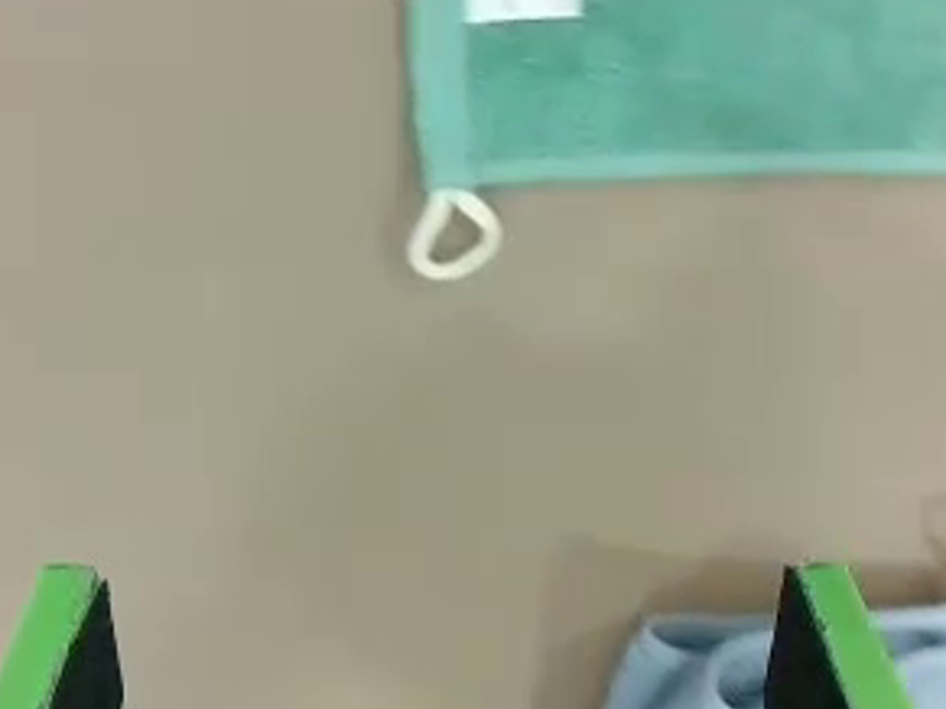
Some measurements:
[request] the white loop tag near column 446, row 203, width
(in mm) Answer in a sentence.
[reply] Width-wise, the white loop tag near column 446, row 203 comes in at 26 mm.
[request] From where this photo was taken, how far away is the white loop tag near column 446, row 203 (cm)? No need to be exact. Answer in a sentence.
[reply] Looking through the camera, the white loop tag near column 446, row 203 is about 36 cm away.
